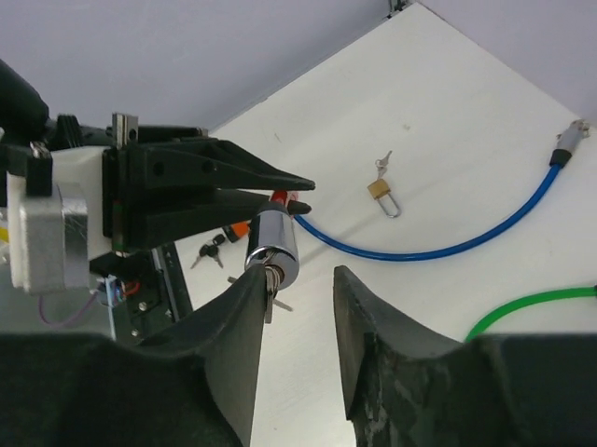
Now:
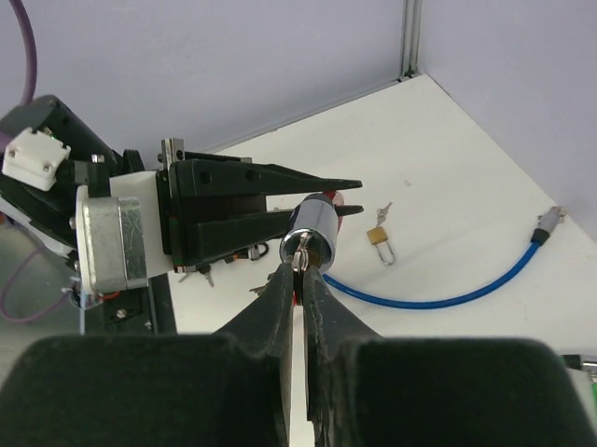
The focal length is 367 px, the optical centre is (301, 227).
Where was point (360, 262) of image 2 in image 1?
[364, 219]
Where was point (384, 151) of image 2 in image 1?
[379, 97]
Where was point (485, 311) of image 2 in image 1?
[503, 250]
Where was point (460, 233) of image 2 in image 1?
[468, 170]
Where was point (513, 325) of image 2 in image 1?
[536, 260]
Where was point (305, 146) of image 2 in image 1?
[297, 109]
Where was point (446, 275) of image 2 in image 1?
[457, 218]
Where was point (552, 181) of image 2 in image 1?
[570, 91]
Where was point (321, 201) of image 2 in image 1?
moved
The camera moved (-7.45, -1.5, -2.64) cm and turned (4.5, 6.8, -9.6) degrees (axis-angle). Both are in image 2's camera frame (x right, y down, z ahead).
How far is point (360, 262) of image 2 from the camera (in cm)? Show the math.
Same point in image 1: (364, 219)
Lens distortion: small
With the camera's turn undone = (364, 219) rotated by (-4.5, -6.8, 9.6) degrees = (318, 255)
Shift in x = 318 − 360 = -42 px
Pixels from centre = 318 − 301 = 17 px
Depth = (focal length × move right − pixels from centre × move ahead) ÷ shift = (367 × (-7.45) − 17 × (-2.64)) ÷ (-42) = (-2734.15 − (-44.88)) ÷ (-42) = -2689.27 ÷ (-42) = 64.0 cm
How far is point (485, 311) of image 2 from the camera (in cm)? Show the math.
Same point in image 1: (503, 250)
Lens distortion: small
With the camera's turn undone = (503, 250) rotated by (-4.5, -6.8, 9.6) degrees = (443, 305)
Shift in x = 443 − 485 = -42 px
Pixels from centre = 443 − 301 = 142 px
Depth = (focal length × move right − pixels from centre × move ahead) ÷ shift = (367 × (-7.45) − 142 × (-2.64)) ÷ (-42) = (-2734.15 − (-374.88)) ÷ (-42) = -2359.27 ÷ (-42) = 56.2 cm
